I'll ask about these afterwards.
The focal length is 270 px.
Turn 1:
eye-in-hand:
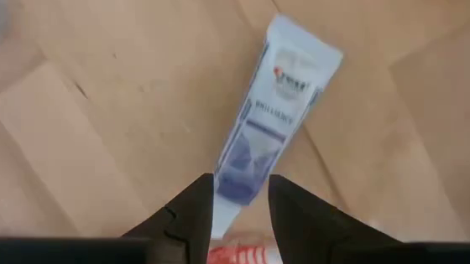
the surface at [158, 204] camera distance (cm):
13.9
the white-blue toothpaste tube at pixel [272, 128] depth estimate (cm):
11.5
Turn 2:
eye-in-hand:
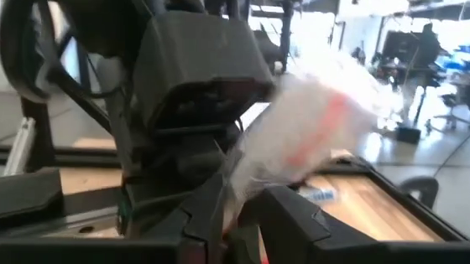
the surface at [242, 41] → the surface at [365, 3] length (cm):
507.8
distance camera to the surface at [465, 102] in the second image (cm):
398.0
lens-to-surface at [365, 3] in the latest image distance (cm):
435.0
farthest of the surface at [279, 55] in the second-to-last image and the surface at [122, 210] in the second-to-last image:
surface at [122, 210] in the second-to-last image
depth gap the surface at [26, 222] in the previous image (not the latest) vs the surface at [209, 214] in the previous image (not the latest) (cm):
5.2
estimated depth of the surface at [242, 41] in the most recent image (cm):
12.2
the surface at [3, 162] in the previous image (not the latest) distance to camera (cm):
13.4
